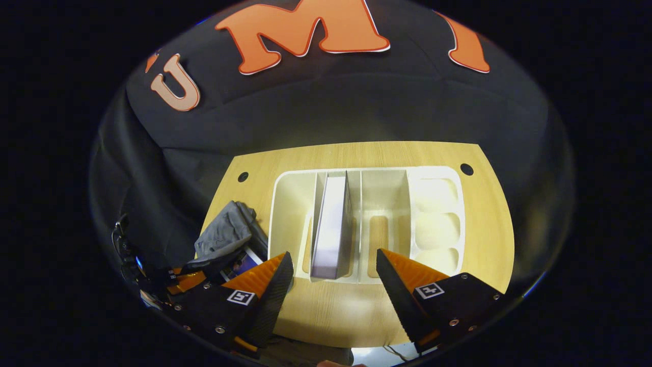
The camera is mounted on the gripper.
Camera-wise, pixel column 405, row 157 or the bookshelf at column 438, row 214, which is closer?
The bookshelf at column 438, row 214.
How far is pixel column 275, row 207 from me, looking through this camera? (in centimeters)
Approx. 31.7 cm.
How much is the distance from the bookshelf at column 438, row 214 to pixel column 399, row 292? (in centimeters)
Approx. 20.5 cm.
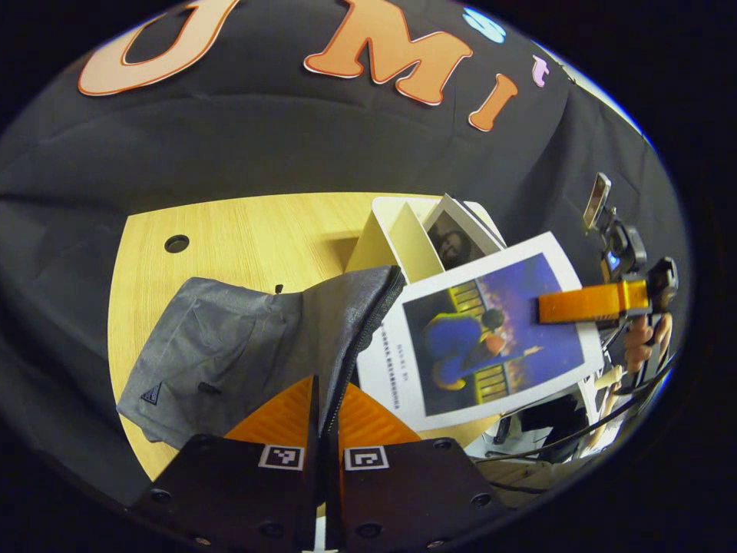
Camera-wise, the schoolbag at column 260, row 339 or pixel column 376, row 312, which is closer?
Pixel column 376, row 312.
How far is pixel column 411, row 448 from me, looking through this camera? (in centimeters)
Approx. 6.4 cm.
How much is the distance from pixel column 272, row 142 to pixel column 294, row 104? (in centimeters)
Approx. 11.2 cm.
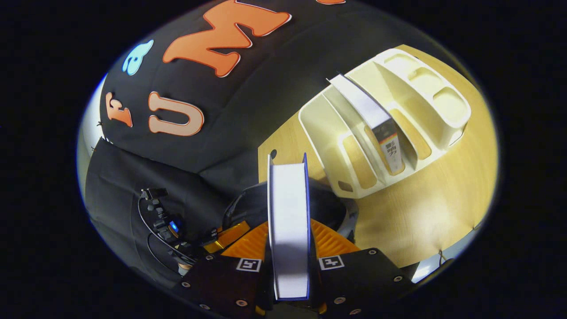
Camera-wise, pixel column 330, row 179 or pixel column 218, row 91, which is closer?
Pixel column 330, row 179.
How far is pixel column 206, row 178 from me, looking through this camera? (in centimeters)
Approx. 99.7 cm.
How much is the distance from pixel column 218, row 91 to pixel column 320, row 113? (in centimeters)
Approx. 39.6 cm.
